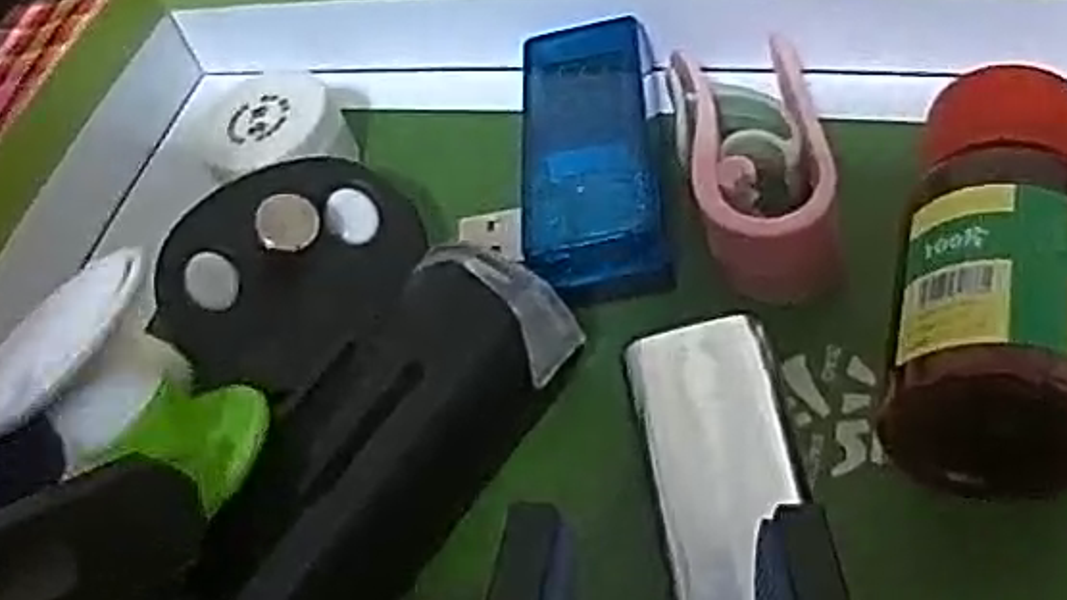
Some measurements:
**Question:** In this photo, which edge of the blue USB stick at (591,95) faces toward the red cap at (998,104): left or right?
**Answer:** Right.

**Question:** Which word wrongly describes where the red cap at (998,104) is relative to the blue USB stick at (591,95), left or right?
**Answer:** Left.

